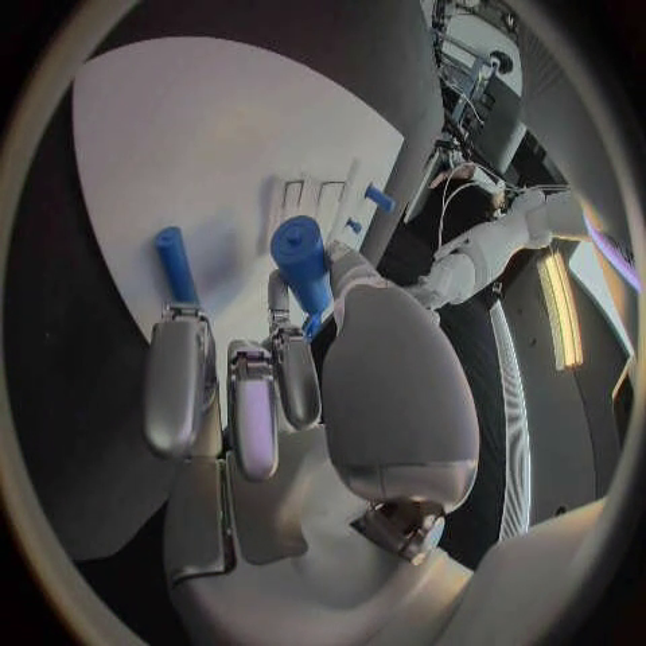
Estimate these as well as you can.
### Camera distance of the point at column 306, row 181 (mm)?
~120 mm

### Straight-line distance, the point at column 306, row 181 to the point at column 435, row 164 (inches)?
~75.1 in

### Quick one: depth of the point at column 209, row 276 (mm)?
~115 mm

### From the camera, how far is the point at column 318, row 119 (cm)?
~10.5 cm

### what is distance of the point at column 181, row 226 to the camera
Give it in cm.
~7.9 cm

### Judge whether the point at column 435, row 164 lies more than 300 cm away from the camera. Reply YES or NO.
NO

